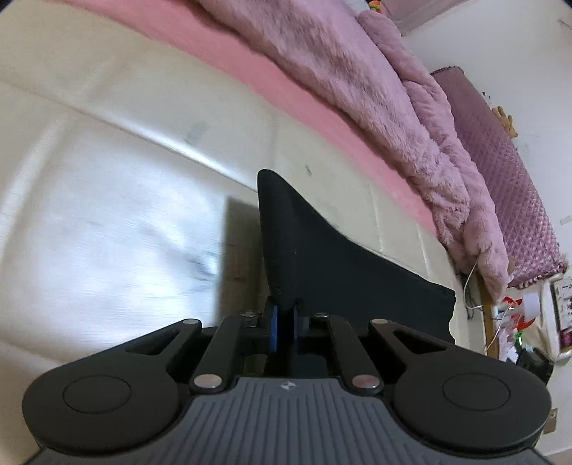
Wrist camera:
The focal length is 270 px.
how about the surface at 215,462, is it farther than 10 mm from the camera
yep
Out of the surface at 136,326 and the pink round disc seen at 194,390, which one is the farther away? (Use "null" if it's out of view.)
null
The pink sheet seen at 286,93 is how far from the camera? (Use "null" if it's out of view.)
around 359 mm
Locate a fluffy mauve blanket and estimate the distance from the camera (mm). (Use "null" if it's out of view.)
394,107, 448 mm
